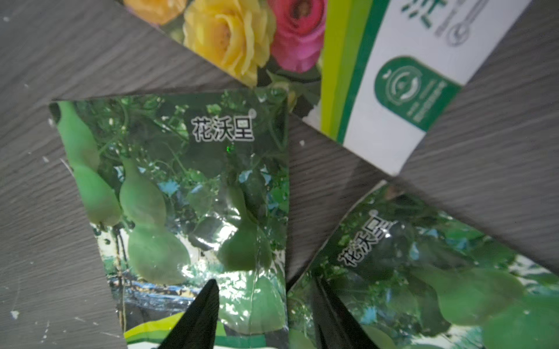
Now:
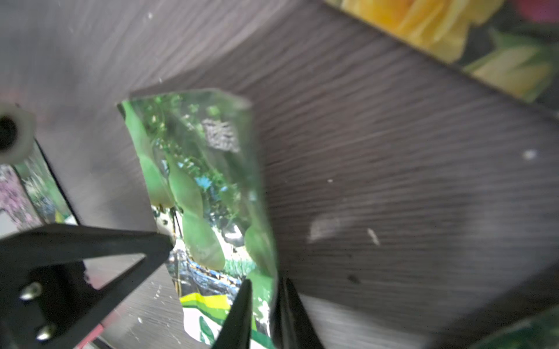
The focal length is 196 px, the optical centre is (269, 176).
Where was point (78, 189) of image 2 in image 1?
out of view
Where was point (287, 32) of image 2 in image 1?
[151, 55]
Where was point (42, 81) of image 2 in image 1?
out of view
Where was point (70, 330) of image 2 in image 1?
out of view
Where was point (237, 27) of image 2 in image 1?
[108, 46]
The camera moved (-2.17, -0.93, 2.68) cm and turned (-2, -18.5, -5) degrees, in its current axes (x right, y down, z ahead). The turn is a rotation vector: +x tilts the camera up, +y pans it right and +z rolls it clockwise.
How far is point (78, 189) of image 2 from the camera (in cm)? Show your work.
In image 1: out of view, so can't triangulate
Depth by eye ≈ 20.5 cm
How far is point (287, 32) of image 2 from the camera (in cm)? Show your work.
In image 1: (151, 55)
Lens distortion: small, but non-square pixels can throw off triangulation
Depth by eye ≈ 6.1 cm
